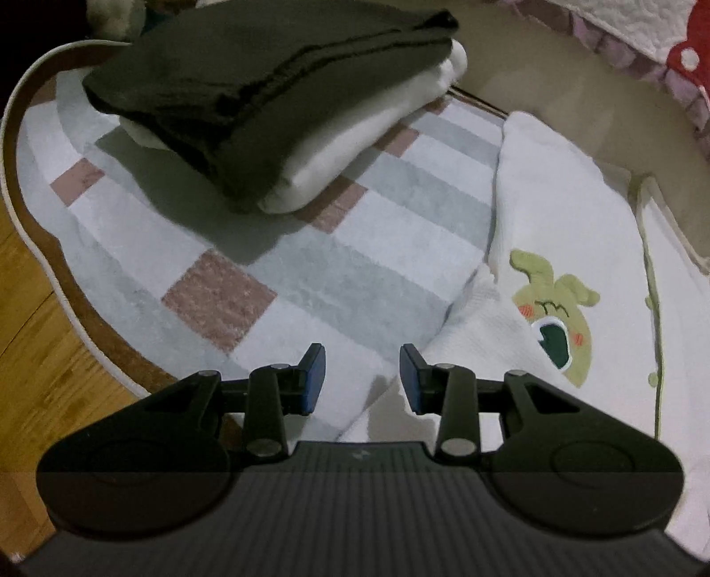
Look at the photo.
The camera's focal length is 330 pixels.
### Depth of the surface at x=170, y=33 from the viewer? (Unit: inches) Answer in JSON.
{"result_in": 8.7}

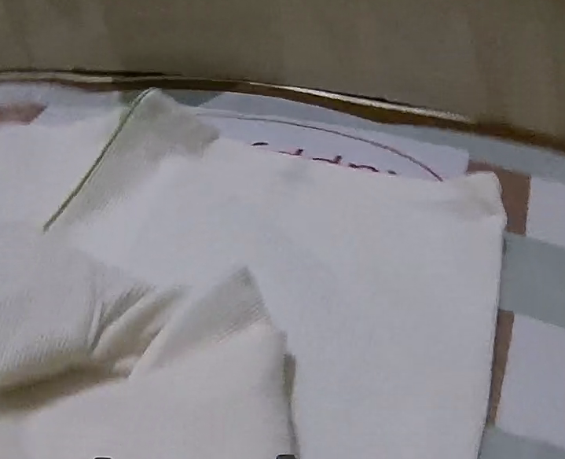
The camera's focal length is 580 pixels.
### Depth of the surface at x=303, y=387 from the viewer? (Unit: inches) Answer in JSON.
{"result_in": 9.7}

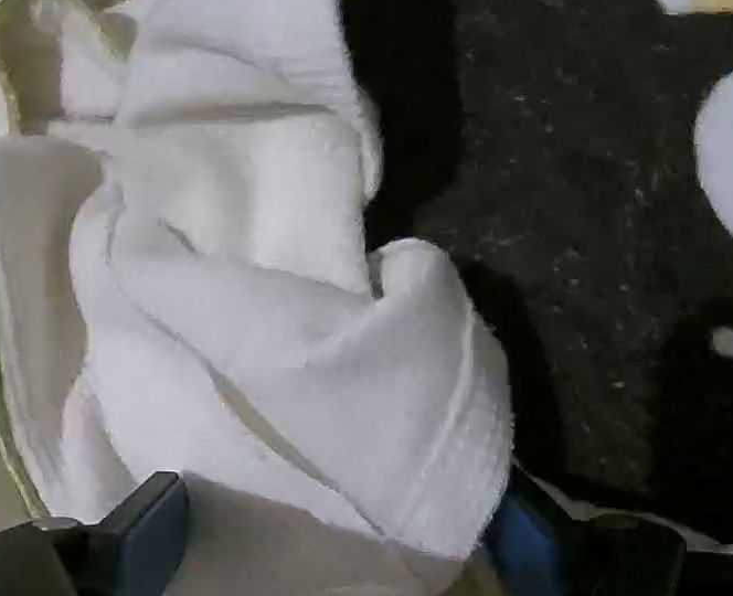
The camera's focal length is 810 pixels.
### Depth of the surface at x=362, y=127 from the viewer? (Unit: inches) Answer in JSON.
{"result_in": 5.2}

